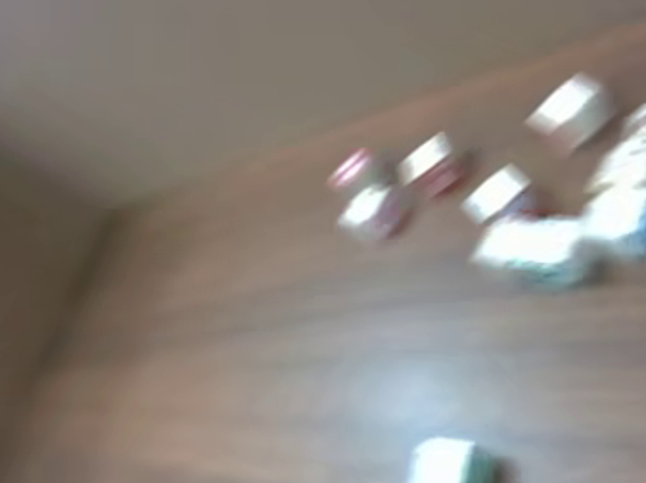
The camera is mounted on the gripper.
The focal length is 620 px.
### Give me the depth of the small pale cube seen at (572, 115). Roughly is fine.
~0.43 m

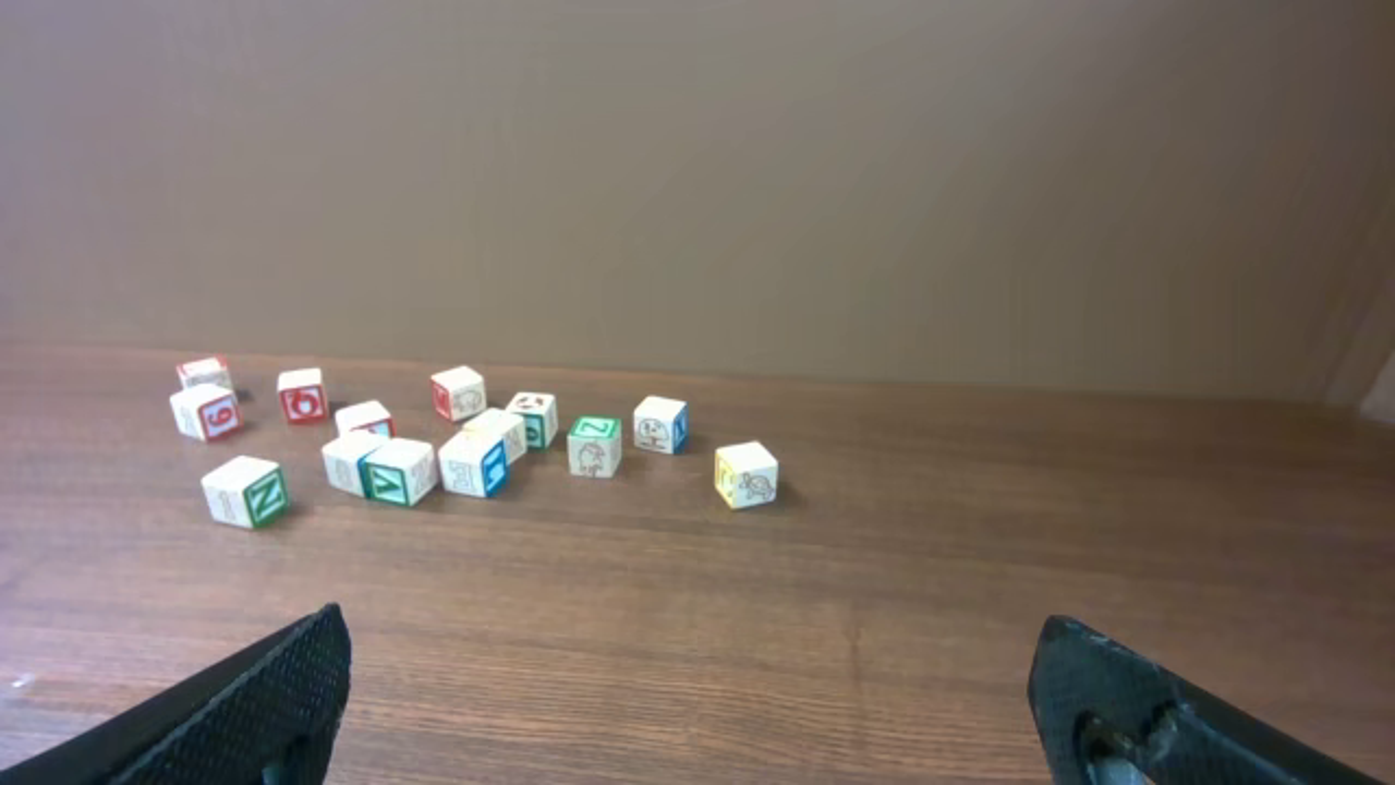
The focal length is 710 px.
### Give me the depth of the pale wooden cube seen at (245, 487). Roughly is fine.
~0.41 m

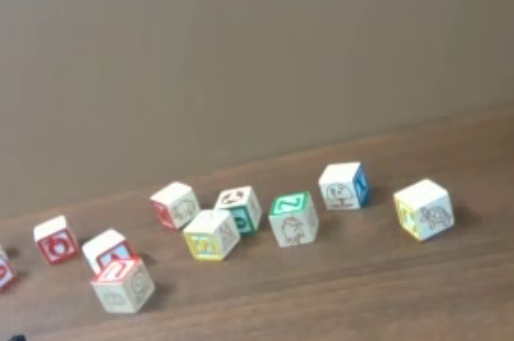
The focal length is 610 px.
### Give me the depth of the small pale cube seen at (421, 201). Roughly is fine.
~0.44 m

